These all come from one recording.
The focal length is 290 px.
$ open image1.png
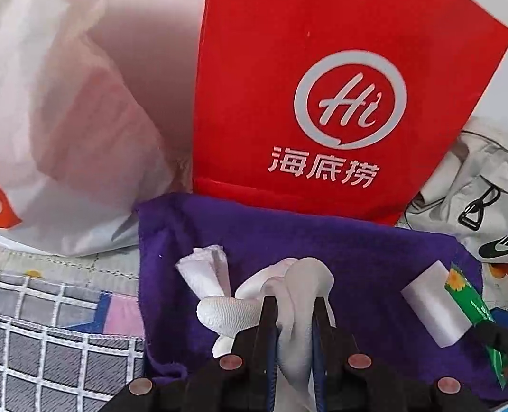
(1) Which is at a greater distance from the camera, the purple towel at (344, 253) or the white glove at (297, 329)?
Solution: the purple towel
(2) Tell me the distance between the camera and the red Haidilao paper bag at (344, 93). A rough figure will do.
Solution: 7 inches
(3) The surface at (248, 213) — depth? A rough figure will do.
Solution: 11 inches
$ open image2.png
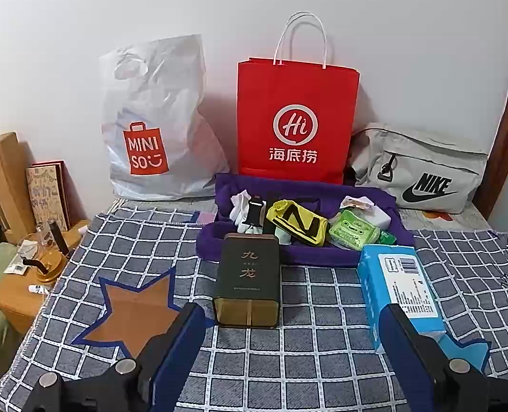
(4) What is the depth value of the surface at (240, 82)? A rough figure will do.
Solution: 20 inches
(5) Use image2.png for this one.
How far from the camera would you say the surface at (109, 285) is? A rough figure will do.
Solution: 16 inches
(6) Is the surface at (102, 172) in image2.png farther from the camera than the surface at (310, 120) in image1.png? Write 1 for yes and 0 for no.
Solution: 1
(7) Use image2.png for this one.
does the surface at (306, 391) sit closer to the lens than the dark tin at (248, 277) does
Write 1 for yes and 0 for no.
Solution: 1
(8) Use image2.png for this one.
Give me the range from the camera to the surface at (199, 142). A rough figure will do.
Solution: 21 inches
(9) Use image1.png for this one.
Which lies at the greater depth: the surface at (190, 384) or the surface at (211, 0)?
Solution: the surface at (211, 0)
